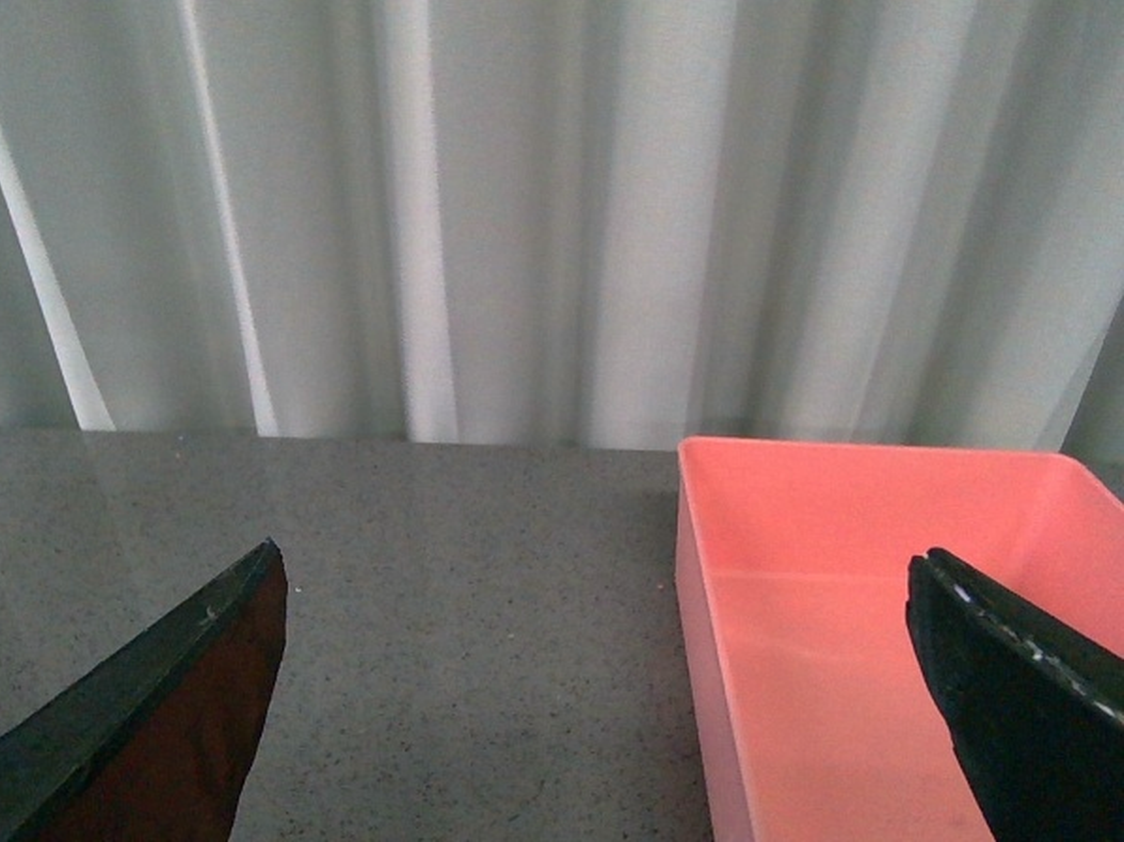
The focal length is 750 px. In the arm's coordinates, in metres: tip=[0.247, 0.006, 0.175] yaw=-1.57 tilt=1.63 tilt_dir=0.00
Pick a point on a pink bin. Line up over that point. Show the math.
Pink bin: at (808, 626)
Where the gripper would land: below the image
Error right in the image: about 0.168 m
Error up in the image: about 0.276 m
Image right, in the arm's axes = (cos(yaw), sin(yaw)) = (cos(-1.57), sin(-1.57)) = (0.001, -1.000)
Image up, in the arm's axes = (-sin(yaw), cos(yaw)) = (1.000, 0.001)
Move = error right * image right + error up * image up = 0.168 * (0.001, -1.000) + 0.276 * (1.000, 0.001) = (0.276, -0.168) m
Target = tip + move = (0.247, 0.006) + (0.276, -0.168) = (0.523, -0.162) m
Distance to move = sqrt(0.276^2 + (-0.168)^2) = 0.323 m
Lined up before moving (within 0.02 m)? 0.323 >= 0.02, so no
